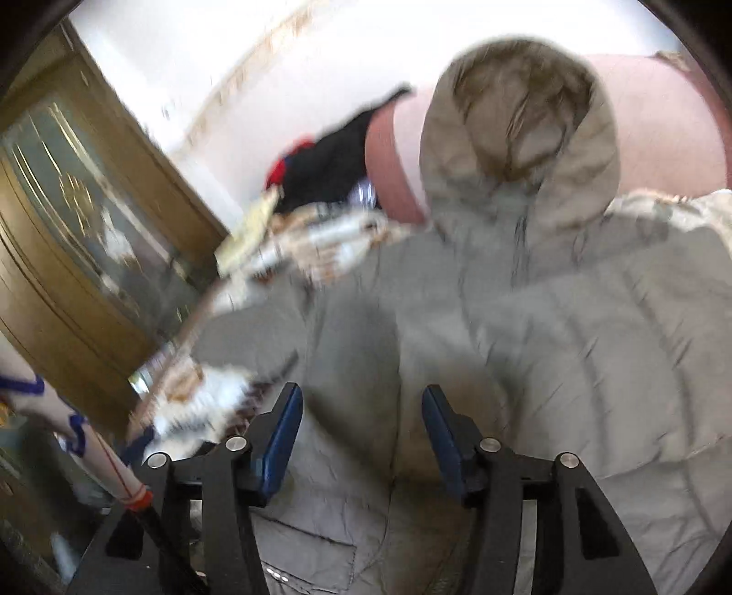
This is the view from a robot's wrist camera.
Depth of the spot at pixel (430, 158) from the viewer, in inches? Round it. 11 inches
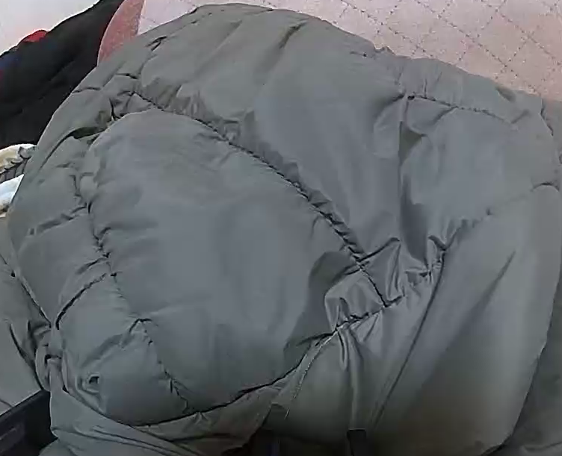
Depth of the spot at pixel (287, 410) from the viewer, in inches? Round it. 4 inches
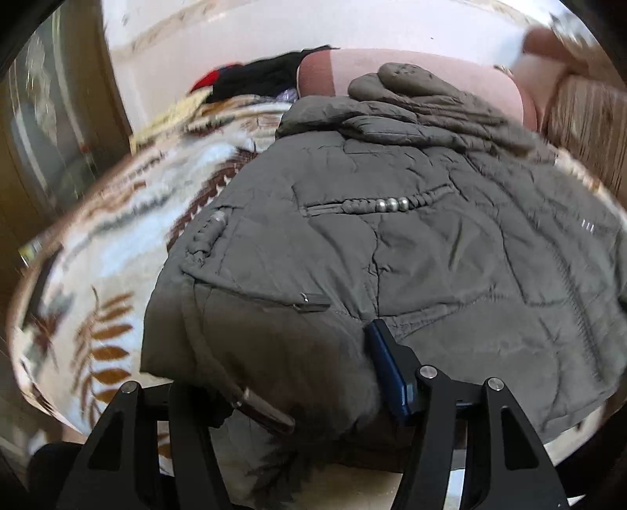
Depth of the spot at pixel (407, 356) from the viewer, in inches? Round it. 3 inches
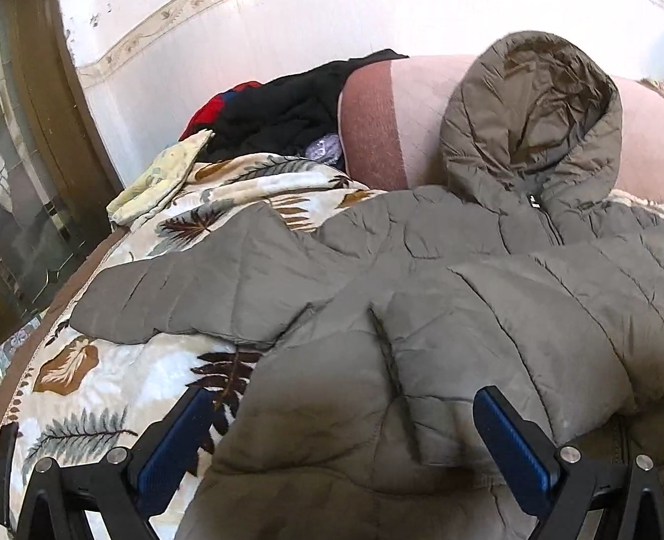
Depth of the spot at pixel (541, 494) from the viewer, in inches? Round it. 2 inches
